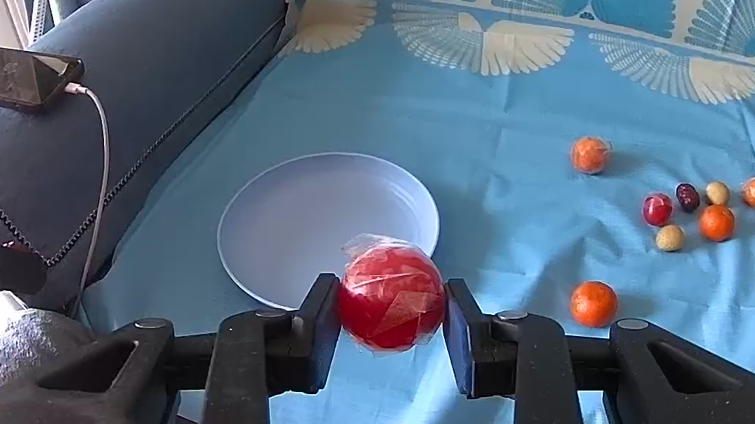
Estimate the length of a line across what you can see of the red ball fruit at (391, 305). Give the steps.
Physical span ≈ 2.6 cm
Edges: (391, 244), (391, 349)
Apparent span = 349 − 244 = 105 px
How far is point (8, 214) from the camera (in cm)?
35.9
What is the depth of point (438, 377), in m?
0.371
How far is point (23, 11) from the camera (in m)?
0.973
